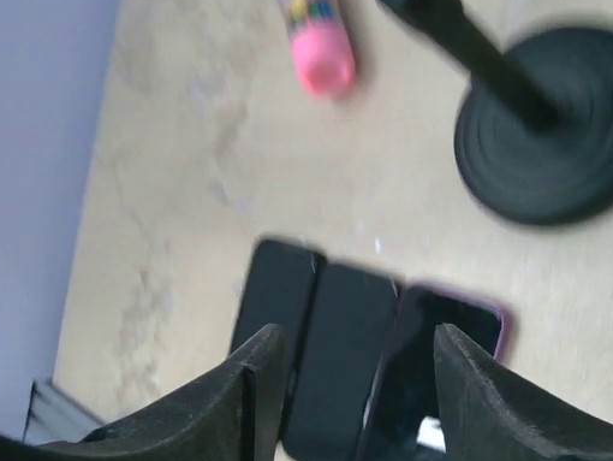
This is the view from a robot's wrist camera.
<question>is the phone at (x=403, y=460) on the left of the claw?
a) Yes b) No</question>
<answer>b)</answer>
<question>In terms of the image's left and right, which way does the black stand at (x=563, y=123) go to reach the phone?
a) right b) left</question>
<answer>b)</answer>
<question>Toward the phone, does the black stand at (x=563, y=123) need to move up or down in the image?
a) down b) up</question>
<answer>a)</answer>
